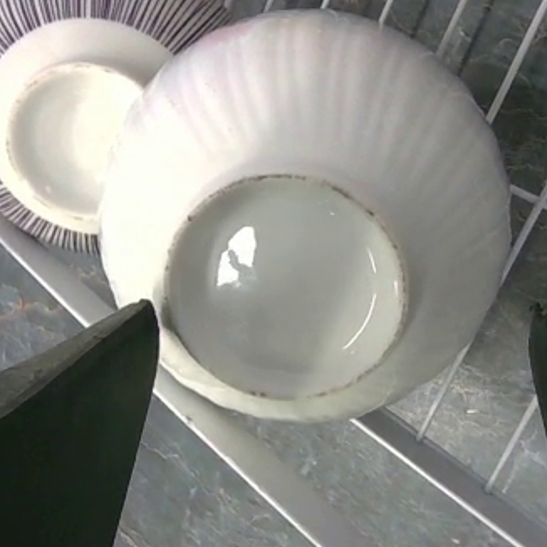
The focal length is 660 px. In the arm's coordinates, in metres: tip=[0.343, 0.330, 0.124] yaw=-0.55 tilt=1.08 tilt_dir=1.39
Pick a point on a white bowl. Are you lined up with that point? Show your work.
White bowl: at (306, 207)
Going straight down, the gripper lands at: (340, 324)
Error right in the image ≈ 0.001 m
Error up in the image ≈ 0.024 m
Image right, in the arm's axes = (cos(yaw), sin(yaw)) = (cos(-0.55), sin(-0.55)) = (0.853, -0.523)
Image up, in the arm's axes = (-sin(yaw), cos(yaw)) = (0.523, 0.853)
Move = error right * image right + error up * image up = 0.001 * (0.853, -0.523) + 0.024 * (0.523, 0.853) = (0.013, 0.020) m
Target = tip + move = (0.343, 0.330) + (0.013, 0.020) = (0.356, 0.350) m
Length of the move = sqrt(0.013^2 + 0.020^2) = 0.024 m
Lined up (within 0.02 m)? 0.024 >= 0.02, so no
